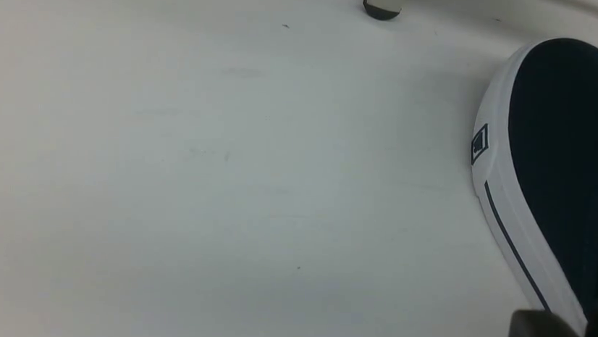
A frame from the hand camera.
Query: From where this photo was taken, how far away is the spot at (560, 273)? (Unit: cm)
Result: approximately 24.4 centimetres
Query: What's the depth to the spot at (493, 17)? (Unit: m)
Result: approximately 0.426 metres
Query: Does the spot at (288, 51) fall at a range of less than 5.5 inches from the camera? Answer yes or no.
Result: no
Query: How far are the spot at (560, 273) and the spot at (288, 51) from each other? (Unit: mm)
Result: approximately 175 millimetres
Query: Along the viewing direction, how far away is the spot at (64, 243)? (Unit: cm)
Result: approximately 23.1 centimetres
